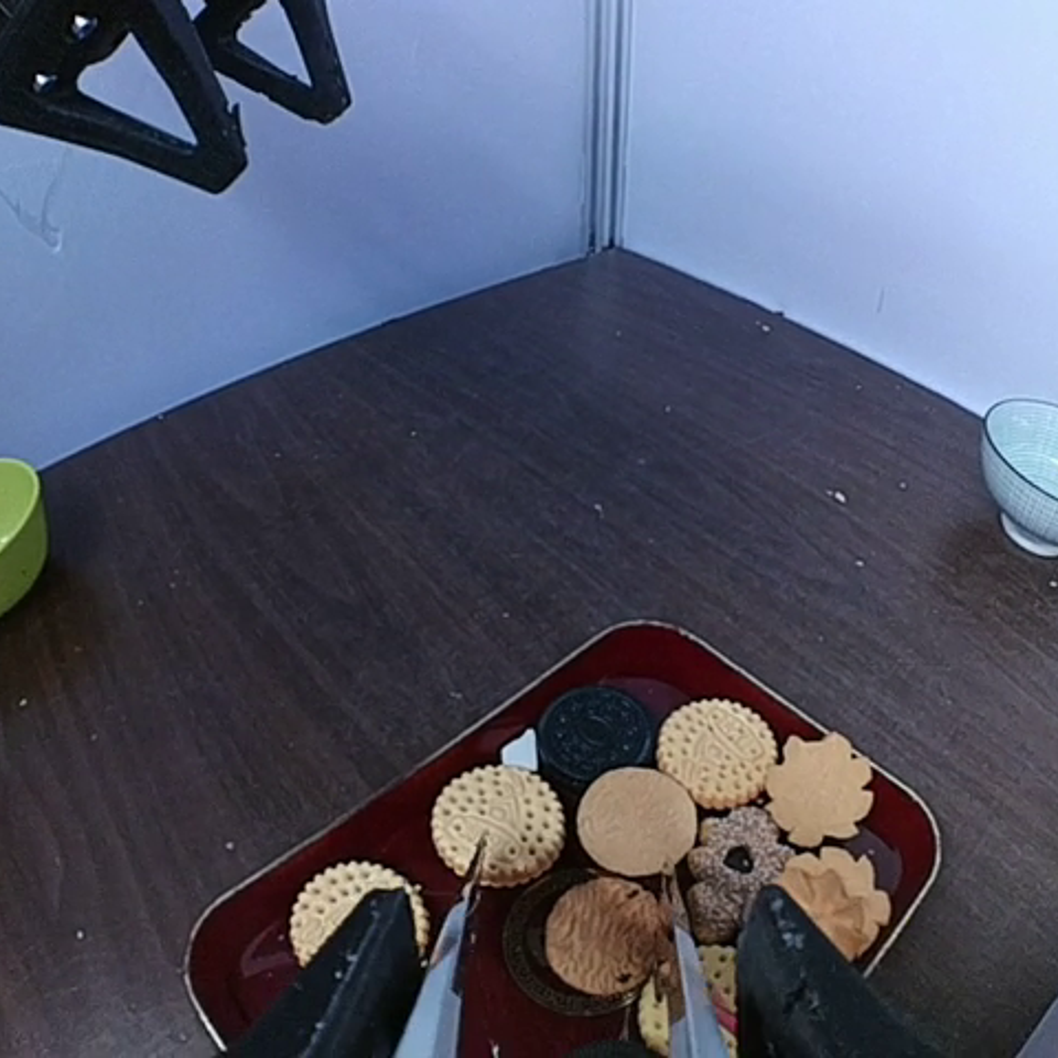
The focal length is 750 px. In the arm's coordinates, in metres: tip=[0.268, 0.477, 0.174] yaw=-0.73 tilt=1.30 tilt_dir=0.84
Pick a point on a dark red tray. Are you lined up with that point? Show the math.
Dark red tray: pixel (241, 964)
Going straight down, the gripper lands: below the image
Gap right in the image: about -0.114 m
Gap up in the image: about 0.030 m
Image right, in the arm's axes = (cos(yaw), sin(yaw)) = (cos(-0.73), sin(-0.73)) = (0.745, -0.667)
Image up, in the arm's axes = (-sin(yaw), cos(yaw)) = (0.667, 0.745)
Move = gap right * image right + gap up * image up = -0.114 * (0.745, -0.667) + 0.030 * (0.667, 0.745) = (-0.065, 0.098) m
New position = tip + move = (0.268, 0.477) + (-0.065, 0.098) = (0.203, 0.575) m
Length of the move = sqrt((-0.065)^2 + 0.098^2) = 0.118 m
Lined up (within 0.02 m)? 0.118 >= 0.02, so no
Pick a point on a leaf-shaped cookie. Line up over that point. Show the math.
Leaf-shaped cookie: pixel (821, 799)
Going straight down, the gripper lands: below the image
Gap right in the image: about 0.092 m
Gap up in the image: about 0.095 m
Image right, in the arm's axes = (cos(yaw), sin(yaw)) = (cos(-0.73), sin(-0.73)) = (0.745, -0.667)
Image up, in the arm's axes = (-sin(yaw), cos(yaw)) = (0.667, 0.745)
Move = gap right * image right + gap up * image up = 0.092 * (0.745, -0.667) + 0.095 * (0.667, 0.745) = (0.132, 0.009) m
New position = tip + move = (0.268, 0.477) + (0.132, 0.009) = (0.400, 0.486) m
Length of the move = sqrt(0.132^2 + 0.009^2) = 0.132 m
Lined up to begin with (within 0.02 m)? 0.132 >= 0.02, so no
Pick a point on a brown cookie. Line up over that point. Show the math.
Brown cookie: pixel (633, 814)
Going straight down, the gripper lands: below the image
Gap right in the image: about 0.023 m
Gap up in the image: about 0.094 m
Image right, in the arm's axes = (cos(yaw), sin(yaw)) = (cos(-0.73), sin(-0.73)) = (0.745, -0.667)
Image up, in the arm's axes = (-sin(yaw), cos(yaw)) = (0.667, 0.745)
Move = gap right * image right + gap up * image up = 0.023 * (0.745, -0.667) + 0.094 * (0.667, 0.745) = (0.080, 0.055) m
New position = tip + move = (0.268, 0.477) + (0.080, 0.055) = (0.348, 0.532) m
Length of the move = sqrt(0.080^2 + 0.055^2) = 0.097 m
Lined up to begin with (within 0.02 m)? 0.097 >= 0.02, so no
